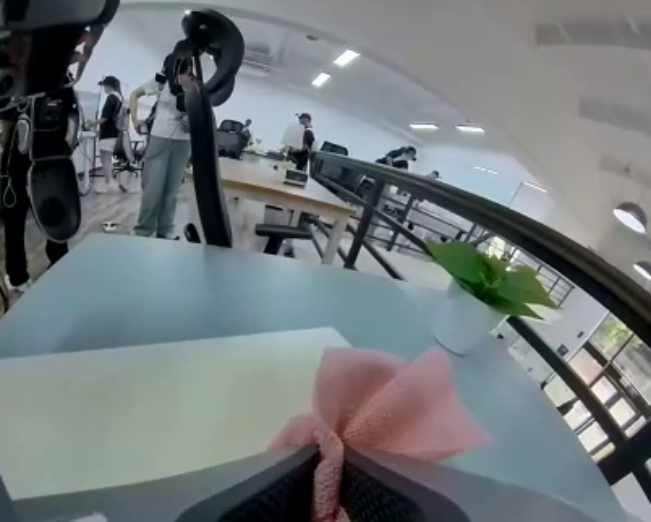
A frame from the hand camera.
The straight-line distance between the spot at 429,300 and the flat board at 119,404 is 52 cm.
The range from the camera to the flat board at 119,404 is 8 cm.
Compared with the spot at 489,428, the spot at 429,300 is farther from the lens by 28 cm.
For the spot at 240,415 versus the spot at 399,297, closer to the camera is the spot at 240,415.
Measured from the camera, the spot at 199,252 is 38 cm away.
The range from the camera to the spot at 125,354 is 11 cm.
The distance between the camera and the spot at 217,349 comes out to 14 cm.
